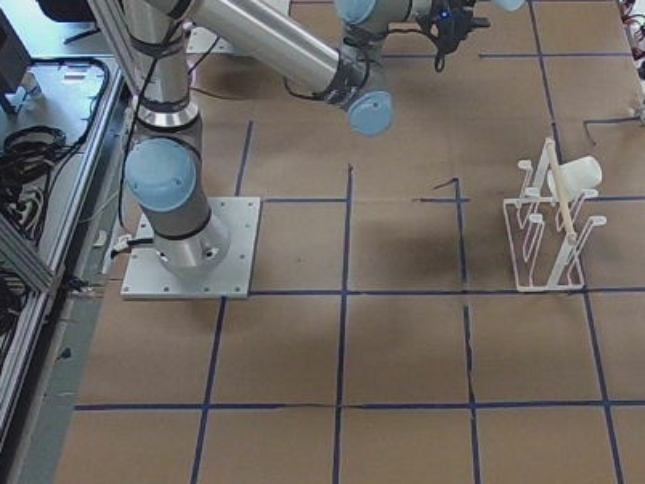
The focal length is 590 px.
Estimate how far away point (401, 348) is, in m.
1.118
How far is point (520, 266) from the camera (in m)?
1.198
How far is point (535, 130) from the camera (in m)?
1.397
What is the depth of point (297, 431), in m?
1.039
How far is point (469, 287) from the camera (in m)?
1.183
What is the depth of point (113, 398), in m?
1.067
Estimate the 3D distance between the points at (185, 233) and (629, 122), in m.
1.037
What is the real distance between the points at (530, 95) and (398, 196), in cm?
45.8
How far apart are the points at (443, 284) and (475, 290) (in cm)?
6.5
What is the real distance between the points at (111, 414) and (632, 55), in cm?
151.8
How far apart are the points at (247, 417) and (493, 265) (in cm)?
56.5
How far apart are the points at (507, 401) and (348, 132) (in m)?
0.750
